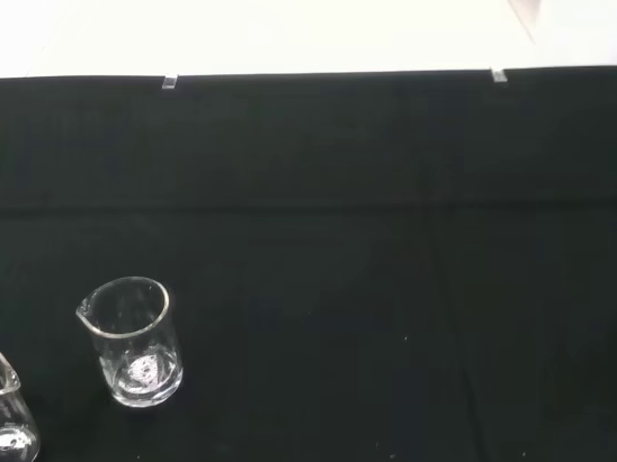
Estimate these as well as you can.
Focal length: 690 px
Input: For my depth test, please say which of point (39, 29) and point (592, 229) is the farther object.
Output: point (39, 29)
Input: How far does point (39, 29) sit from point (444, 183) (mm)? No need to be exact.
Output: 776
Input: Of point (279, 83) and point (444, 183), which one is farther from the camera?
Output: point (279, 83)
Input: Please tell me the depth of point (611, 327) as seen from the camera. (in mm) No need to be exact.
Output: 661
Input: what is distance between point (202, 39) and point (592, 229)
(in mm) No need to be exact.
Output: 733
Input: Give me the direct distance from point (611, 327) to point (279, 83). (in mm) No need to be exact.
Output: 601
